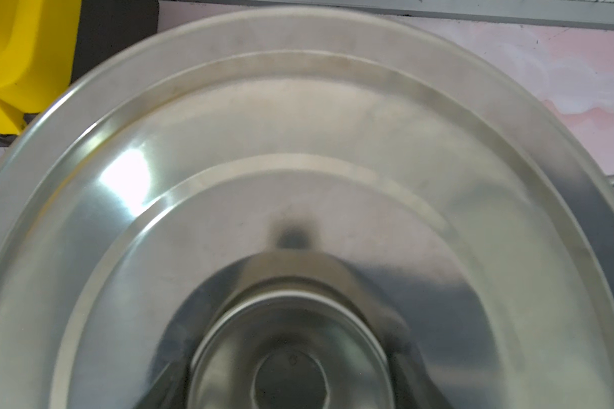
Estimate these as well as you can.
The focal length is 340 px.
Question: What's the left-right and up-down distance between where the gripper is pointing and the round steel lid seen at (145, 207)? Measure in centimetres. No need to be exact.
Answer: Left 5 centimeters, up 3 centimeters.

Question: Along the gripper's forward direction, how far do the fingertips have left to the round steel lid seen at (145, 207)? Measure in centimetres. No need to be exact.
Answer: 4 centimeters.

